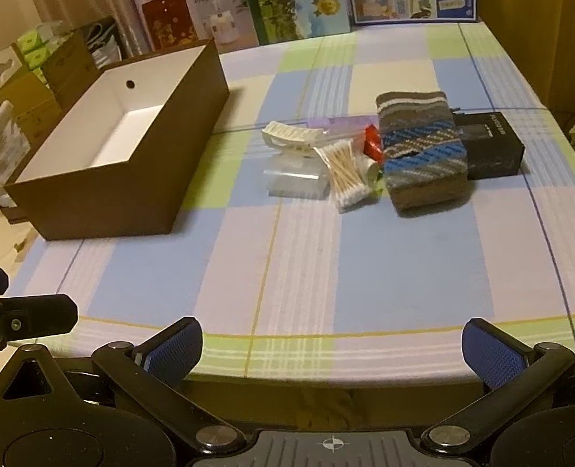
Give the depth of the table located at (386, 261) relative to the camera. Reply in plain English.
That's 37.9cm.
Report the depth value at pixel (168, 315). Reply in plain English.
I'd say 39.4cm.
How far from the table located at (386, 261) is pixel (258, 156)? Reply in plain English.
Close to 25.3cm.
What distance is pixel (49, 144) from the camera at? Reply in plain English.
Roughly 53.2cm from the viewpoint.
What's the range from the camera to pixel (258, 156)? Reply in plain English.
It's roughly 54.4cm from the lens.
